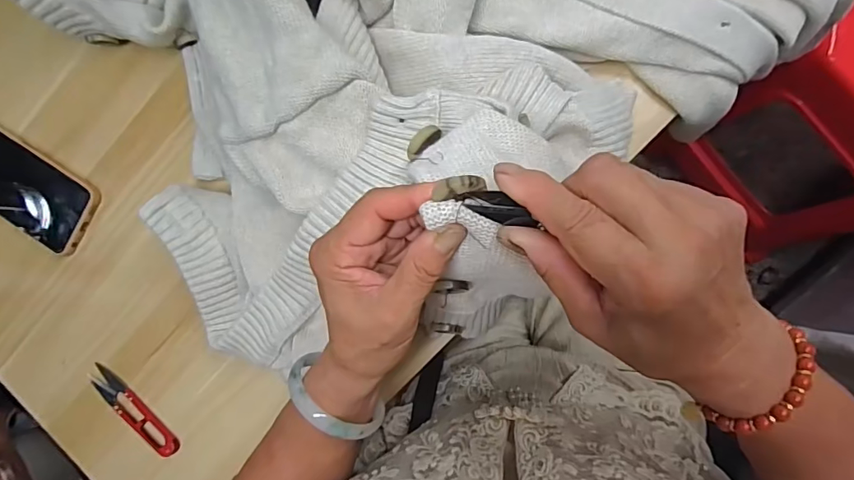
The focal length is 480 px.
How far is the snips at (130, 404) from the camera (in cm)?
47.9
